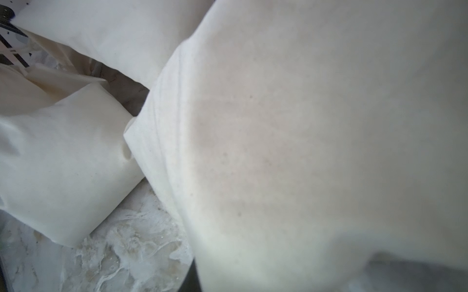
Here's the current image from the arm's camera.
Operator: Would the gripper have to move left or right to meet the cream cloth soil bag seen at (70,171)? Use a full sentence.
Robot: In the photo, the cream cloth soil bag seen at (70,171) is found to the left of the gripper.
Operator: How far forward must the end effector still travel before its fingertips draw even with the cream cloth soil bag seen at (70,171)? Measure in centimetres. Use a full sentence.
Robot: Along the gripper's pointing direction, the cream cloth soil bag seen at (70,171) lies ahead of the fingertips by 6.8 cm.
